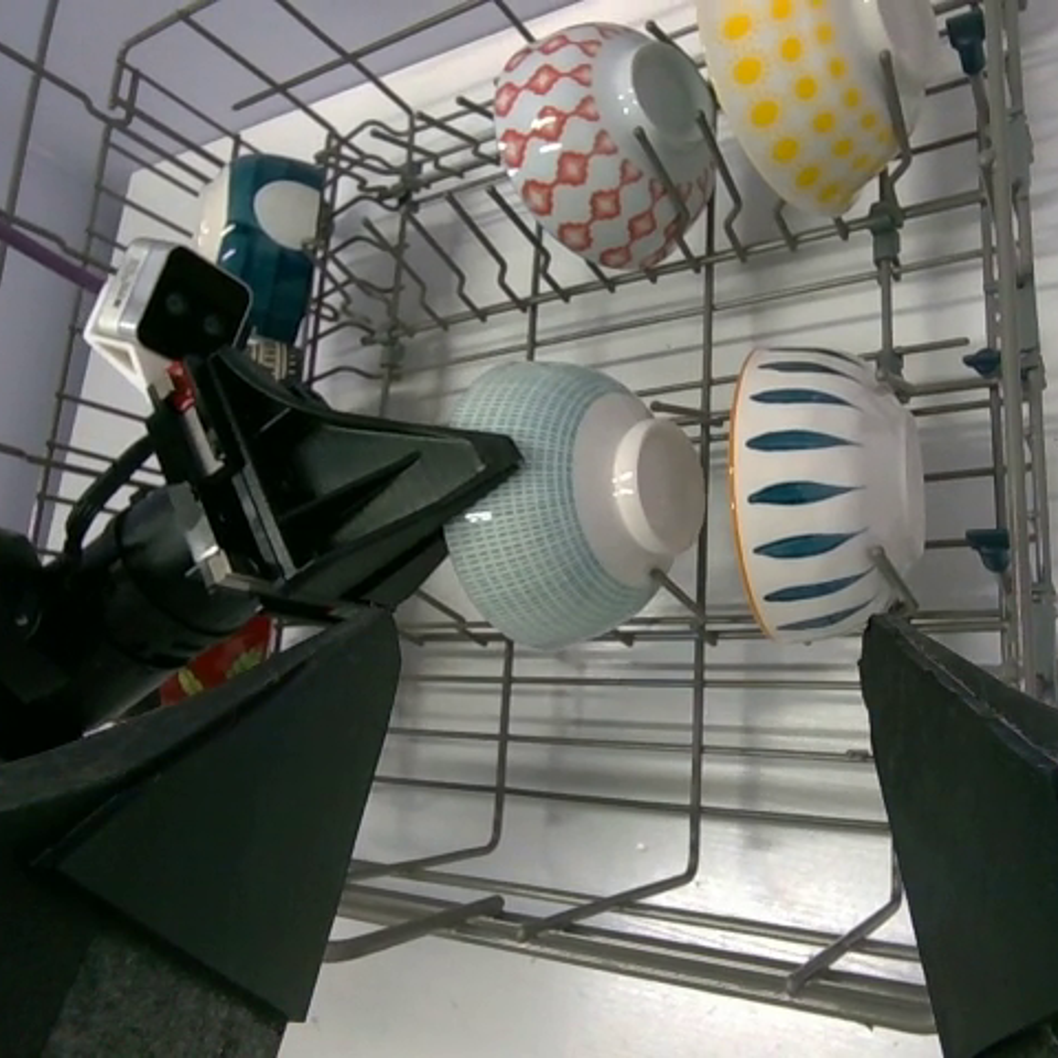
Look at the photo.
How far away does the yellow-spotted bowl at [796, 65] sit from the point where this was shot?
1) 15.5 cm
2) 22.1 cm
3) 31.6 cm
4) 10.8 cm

3

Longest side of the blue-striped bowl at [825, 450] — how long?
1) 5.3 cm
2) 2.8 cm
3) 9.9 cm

3

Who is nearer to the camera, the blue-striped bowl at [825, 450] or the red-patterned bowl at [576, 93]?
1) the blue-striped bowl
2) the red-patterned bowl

1

